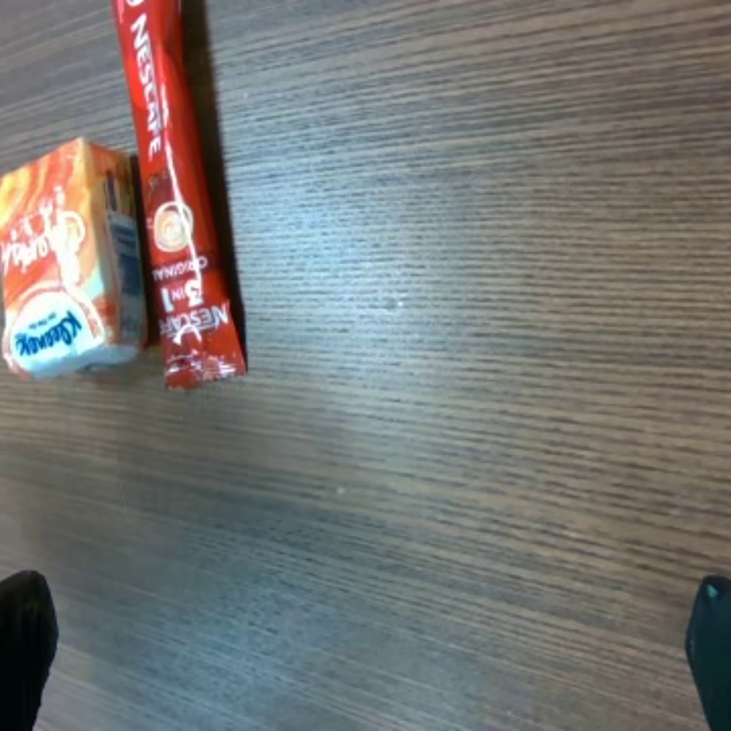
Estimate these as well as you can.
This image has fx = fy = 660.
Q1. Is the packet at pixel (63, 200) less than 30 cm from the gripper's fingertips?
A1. yes

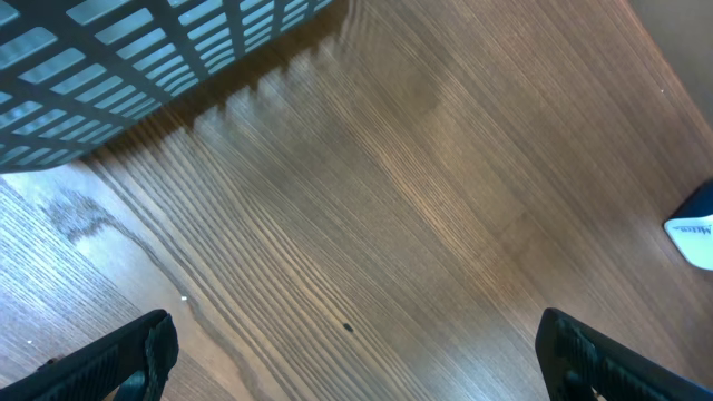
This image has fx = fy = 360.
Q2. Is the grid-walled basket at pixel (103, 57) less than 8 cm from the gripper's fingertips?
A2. no

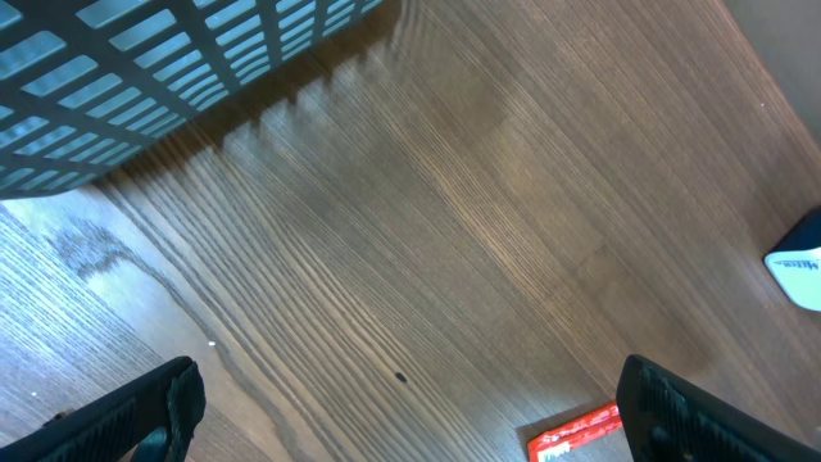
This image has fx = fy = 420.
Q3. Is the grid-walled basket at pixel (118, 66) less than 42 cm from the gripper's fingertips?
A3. yes

